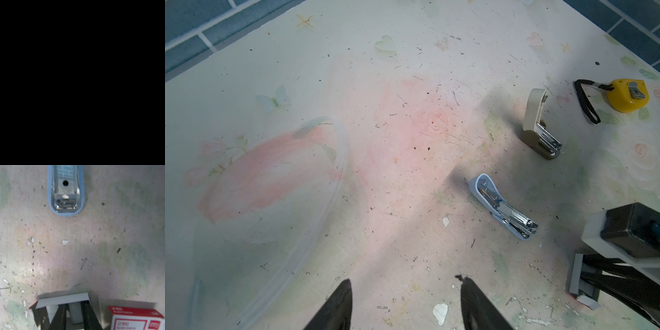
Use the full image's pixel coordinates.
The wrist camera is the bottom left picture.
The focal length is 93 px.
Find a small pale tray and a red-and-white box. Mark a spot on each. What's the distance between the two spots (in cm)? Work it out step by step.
Small pale tray: pixel (63, 299), depth ≈ 9.2 cm
Red-and-white box: pixel (137, 319), depth ≈ 8.7 cm
Offset across the image ≈ 7.2 cm
Depth offset = 9.2 − 8.7 = 0.5 cm
Distance = √(offset across the image² + depth offset²) = √(7.2² + 0.5²) = 7.2 cm
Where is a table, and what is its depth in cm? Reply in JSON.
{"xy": [81, 250], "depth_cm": 8.7}
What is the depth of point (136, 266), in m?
0.090
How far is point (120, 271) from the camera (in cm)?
9.1
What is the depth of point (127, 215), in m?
0.081
